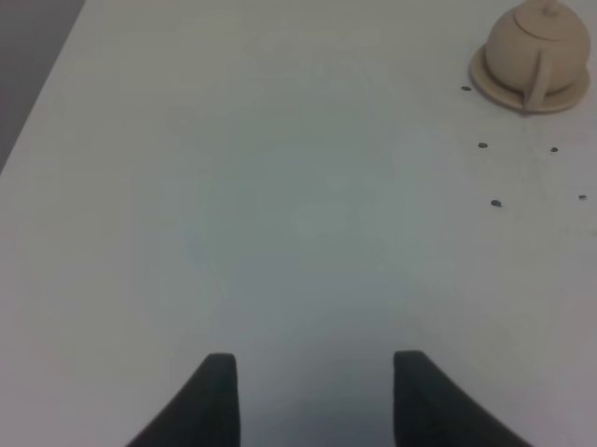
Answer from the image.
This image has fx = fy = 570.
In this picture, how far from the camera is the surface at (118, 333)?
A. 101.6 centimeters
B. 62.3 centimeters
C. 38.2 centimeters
C.
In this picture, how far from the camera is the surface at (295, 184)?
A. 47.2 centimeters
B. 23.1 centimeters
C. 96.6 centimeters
A.
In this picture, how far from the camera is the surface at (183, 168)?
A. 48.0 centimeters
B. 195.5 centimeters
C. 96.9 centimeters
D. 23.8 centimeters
A.
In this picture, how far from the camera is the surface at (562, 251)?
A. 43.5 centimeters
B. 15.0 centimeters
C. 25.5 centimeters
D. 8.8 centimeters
A.
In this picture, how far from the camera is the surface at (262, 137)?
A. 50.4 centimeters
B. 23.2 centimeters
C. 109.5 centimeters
A.
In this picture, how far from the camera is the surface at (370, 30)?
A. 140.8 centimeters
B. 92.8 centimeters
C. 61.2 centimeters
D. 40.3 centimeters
C.
